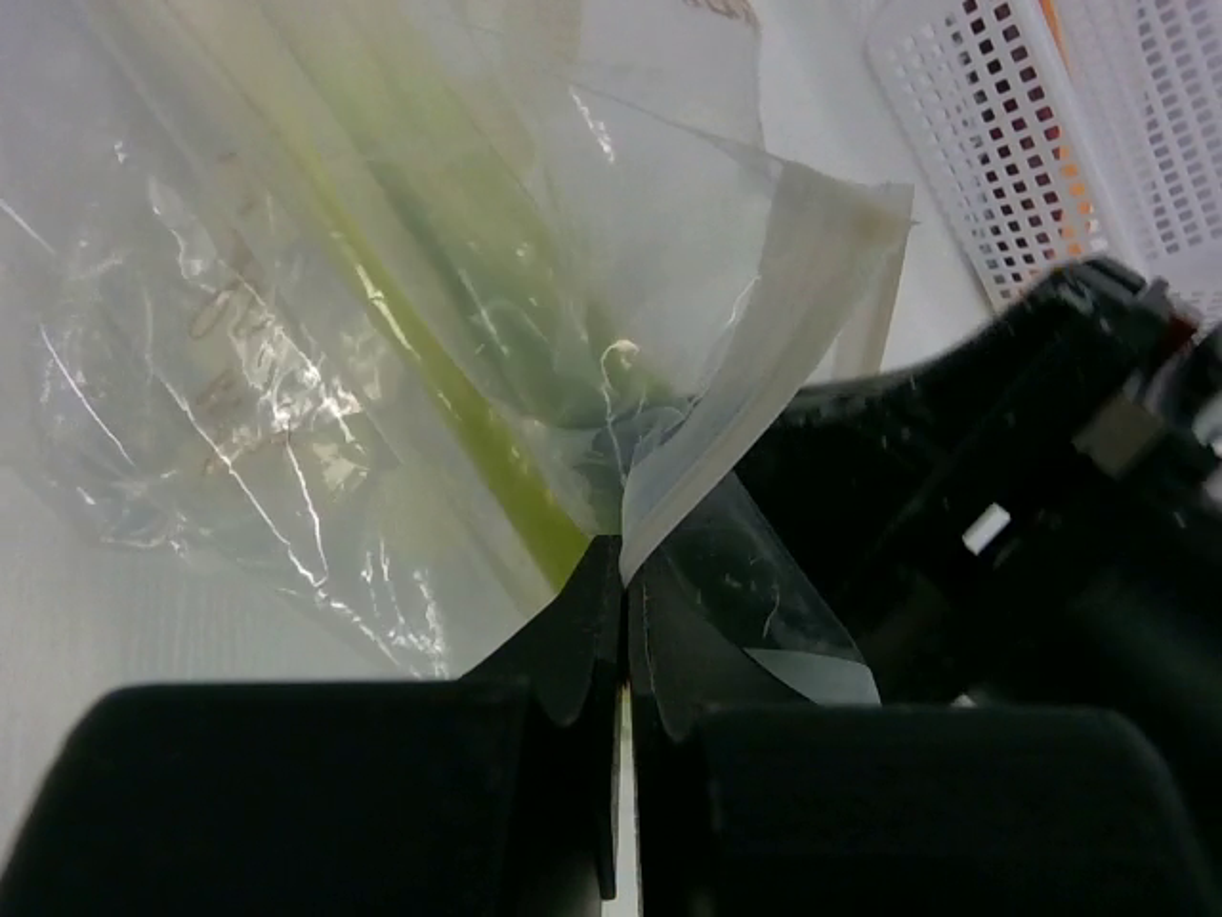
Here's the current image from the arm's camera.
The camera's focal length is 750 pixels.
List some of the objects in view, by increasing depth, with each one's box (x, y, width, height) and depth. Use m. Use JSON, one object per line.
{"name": "green celery stalk", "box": [88, 0, 500, 586], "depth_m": 0.246}
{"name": "white plastic basket", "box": [867, 0, 355, 319], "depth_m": 0.369}

